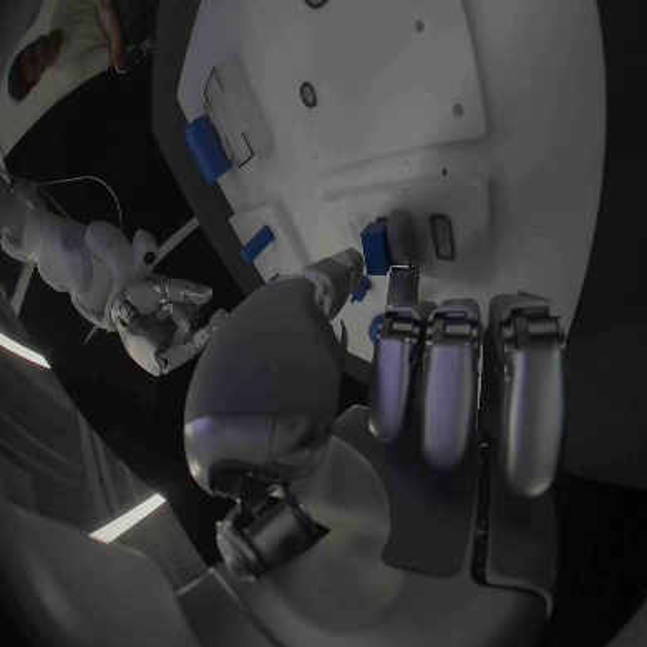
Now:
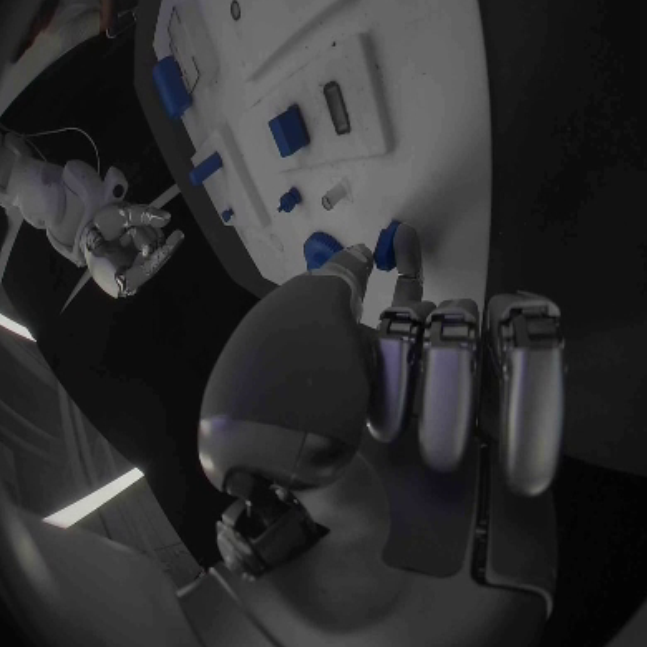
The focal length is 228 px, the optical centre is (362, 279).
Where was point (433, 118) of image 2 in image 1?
[537, 262]
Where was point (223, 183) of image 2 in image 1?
[273, 256]
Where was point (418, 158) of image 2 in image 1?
[515, 288]
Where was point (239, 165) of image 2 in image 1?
[295, 242]
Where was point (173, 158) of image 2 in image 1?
[200, 205]
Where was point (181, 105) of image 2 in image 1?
[221, 171]
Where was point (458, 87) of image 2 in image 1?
[566, 244]
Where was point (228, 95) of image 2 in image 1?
[284, 174]
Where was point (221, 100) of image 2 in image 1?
[274, 176]
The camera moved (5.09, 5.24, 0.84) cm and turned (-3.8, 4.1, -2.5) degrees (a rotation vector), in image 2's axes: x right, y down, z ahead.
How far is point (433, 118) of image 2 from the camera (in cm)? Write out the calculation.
Match in image 1: (537, 262)
Lens distortion: too large to triangulate
Depth by eye ≈ 9.7 cm
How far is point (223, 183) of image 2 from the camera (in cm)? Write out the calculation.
Match in image 1: (273, 256)
Lens distortion: too large to triangulate
Depth by eye ≈ 26.3 cm
